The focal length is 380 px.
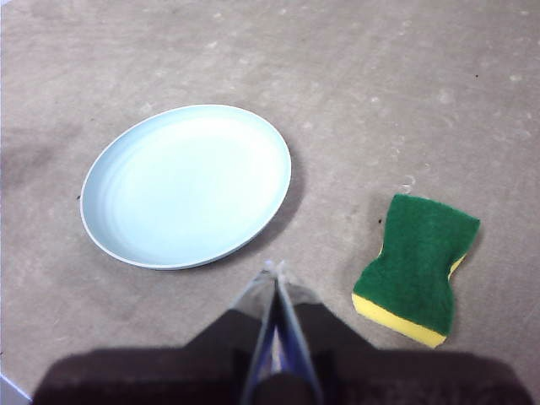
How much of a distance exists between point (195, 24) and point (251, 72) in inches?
6.55

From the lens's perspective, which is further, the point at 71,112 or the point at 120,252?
the point at 71,112

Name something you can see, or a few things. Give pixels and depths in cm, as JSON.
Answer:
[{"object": "cloth", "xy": [418, 265], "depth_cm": 27.5}, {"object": "plate", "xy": [186, 185], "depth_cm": 38.0}]

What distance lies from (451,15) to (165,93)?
40.1 cm

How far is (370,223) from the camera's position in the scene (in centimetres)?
33.9

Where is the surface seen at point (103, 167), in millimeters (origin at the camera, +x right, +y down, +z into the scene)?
(-173, -34, 380)

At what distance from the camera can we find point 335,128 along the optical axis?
417mm

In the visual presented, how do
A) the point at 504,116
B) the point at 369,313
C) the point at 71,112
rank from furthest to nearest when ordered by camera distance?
the point at 71,112
the point at 504,116
the point at 369,313

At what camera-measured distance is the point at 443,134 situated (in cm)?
39.3

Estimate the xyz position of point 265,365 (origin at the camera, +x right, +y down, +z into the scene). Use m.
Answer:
(-0.003, 0.045, 0.104)

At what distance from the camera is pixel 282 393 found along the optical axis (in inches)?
2.96

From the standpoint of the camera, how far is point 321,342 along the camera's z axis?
0.081 metres

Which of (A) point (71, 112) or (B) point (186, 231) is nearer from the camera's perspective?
(B) point (186, 231)

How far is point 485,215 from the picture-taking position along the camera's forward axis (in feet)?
1.085

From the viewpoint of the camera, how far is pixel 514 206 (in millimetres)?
334

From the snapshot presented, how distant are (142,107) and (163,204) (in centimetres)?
17.0

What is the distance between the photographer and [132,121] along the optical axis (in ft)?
1.503

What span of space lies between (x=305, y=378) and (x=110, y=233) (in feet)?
1.006
